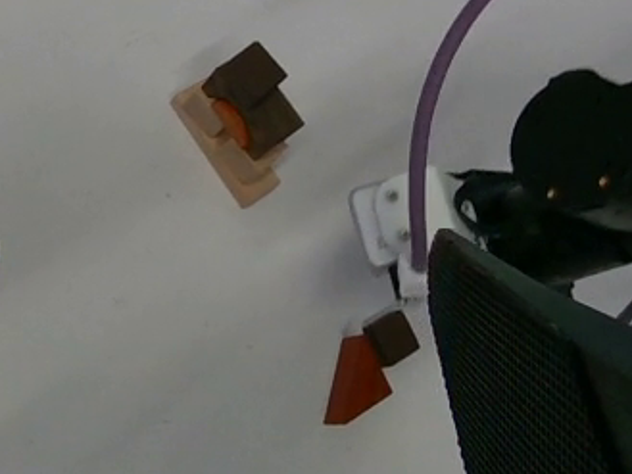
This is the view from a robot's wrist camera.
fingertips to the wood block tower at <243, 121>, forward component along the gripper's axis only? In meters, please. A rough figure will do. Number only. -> 0.23
